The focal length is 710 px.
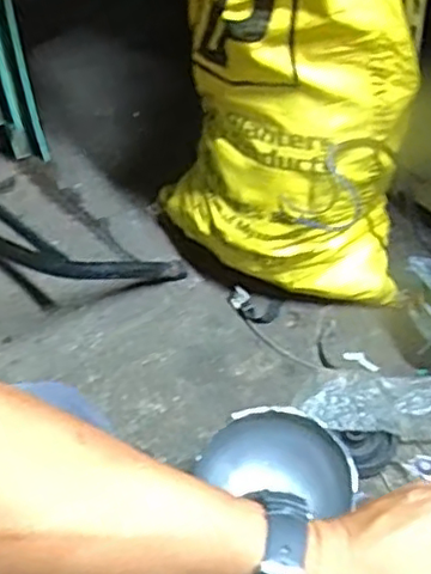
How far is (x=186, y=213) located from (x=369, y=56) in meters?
0.356

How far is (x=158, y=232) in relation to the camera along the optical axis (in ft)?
3.758

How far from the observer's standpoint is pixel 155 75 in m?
1.415

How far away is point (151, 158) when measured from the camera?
4.400ft

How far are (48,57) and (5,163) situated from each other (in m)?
0.271

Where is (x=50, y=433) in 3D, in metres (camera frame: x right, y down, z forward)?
(-0.077, 0.069, 0.349)

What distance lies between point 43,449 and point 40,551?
0.044 metres

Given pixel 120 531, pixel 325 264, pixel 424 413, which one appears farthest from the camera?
pixel 325 264

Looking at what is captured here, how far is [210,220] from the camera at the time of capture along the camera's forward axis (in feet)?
3.288

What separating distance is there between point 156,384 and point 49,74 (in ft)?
2.409

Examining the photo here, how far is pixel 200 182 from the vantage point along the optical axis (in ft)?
3.328

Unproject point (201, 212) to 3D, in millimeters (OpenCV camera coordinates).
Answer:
(-19, -108, 1028)

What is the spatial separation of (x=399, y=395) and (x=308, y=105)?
0.371 metres

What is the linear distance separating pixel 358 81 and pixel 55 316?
0.539 meters

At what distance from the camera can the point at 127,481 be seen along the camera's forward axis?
35.2cm

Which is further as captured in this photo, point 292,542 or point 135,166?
point 135,166

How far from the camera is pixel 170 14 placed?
4.656ft

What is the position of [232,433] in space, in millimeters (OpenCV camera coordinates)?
(21, 165, 820)

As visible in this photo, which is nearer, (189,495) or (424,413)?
(189,495)

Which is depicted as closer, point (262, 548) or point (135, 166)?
point (262, 548)

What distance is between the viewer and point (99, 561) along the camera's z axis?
0.338 m

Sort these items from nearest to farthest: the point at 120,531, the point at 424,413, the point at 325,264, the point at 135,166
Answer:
the point at 120,531 → the point at 424,413 → the point at 325,264 → the point at 135,166

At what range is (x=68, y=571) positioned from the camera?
0.338 meters
